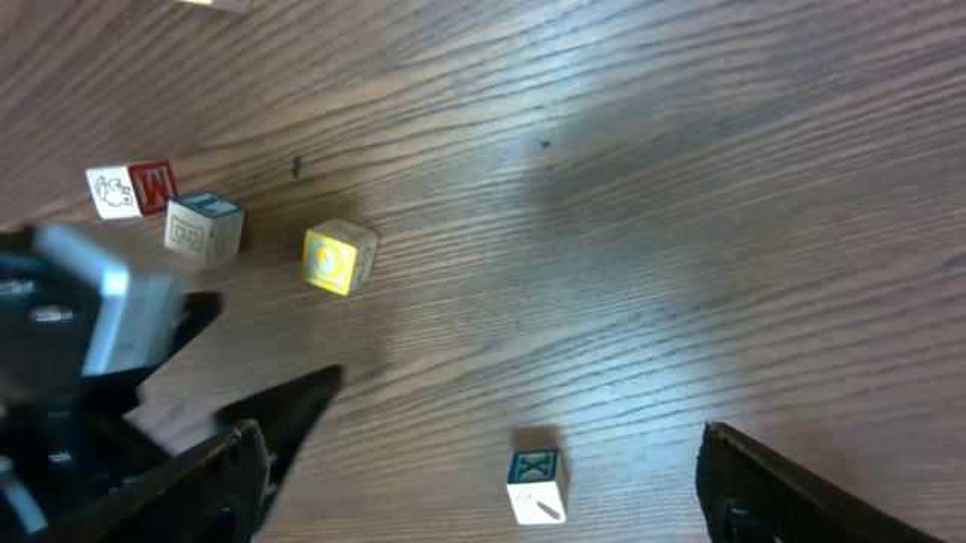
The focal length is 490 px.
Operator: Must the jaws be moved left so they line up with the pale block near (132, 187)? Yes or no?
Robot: yes
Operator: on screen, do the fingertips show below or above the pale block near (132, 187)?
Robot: The fingertips appear below the pale block near (132, 187) in the camera image.
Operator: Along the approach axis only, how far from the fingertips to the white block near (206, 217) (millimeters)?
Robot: The white block near (206, 217): 187 mm.
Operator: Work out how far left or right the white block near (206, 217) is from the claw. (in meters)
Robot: I'd say 0.154 m to the left.
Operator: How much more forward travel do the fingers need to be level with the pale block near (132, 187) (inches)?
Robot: The pale block near (132, 187) is 7.8 in ahead.
